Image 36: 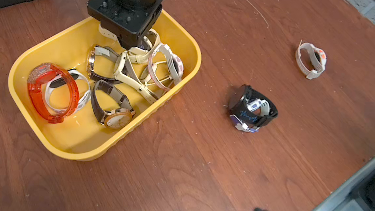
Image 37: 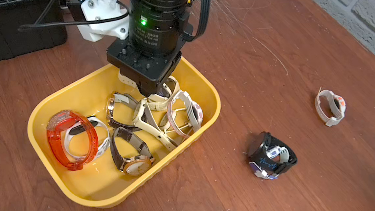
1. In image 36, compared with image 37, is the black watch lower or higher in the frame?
higher
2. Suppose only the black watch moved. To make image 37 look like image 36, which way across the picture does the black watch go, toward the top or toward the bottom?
toward the top
